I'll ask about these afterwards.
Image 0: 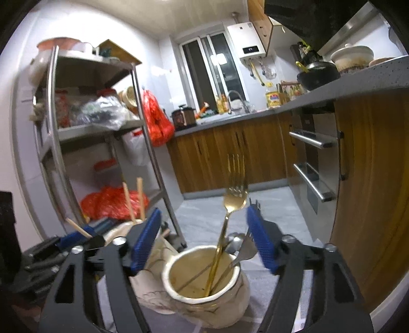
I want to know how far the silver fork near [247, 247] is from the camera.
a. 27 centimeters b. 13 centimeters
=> b
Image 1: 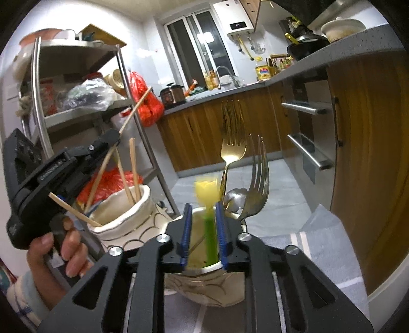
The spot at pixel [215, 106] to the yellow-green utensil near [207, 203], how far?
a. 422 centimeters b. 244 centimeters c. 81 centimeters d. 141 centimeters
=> d
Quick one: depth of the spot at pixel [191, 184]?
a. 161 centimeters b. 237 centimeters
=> a
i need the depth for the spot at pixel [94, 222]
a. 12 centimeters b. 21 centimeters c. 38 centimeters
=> a
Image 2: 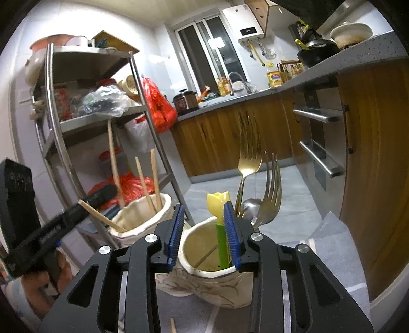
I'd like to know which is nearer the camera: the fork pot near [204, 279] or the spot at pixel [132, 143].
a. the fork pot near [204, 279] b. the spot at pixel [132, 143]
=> a
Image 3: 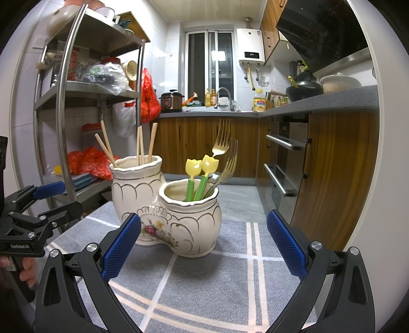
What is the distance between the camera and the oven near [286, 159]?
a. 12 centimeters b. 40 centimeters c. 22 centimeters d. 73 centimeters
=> d
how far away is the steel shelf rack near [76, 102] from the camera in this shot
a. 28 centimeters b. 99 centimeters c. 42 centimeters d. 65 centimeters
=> d
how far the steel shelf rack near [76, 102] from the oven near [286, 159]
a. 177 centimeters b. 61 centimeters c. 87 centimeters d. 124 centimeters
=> d
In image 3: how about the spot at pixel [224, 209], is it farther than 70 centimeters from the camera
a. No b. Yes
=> b
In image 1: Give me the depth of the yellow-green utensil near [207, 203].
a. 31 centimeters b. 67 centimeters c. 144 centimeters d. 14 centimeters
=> d
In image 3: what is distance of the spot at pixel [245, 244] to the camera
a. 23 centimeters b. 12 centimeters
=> a
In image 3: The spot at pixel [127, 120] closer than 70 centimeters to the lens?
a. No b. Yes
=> a
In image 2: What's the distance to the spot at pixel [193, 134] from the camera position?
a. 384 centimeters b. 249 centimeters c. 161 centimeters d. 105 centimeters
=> c
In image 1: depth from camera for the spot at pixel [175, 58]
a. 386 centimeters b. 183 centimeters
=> b
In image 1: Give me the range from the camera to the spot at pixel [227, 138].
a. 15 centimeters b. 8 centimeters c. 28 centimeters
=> a
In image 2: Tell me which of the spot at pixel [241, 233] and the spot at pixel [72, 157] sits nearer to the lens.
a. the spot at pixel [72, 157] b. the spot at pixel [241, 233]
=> b
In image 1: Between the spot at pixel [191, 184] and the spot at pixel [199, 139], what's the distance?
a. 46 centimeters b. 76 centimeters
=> a
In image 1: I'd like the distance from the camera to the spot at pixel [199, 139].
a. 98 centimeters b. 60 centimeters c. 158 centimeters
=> c
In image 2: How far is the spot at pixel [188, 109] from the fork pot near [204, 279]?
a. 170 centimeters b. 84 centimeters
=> a
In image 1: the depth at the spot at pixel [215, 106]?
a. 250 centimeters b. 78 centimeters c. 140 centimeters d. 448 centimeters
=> c
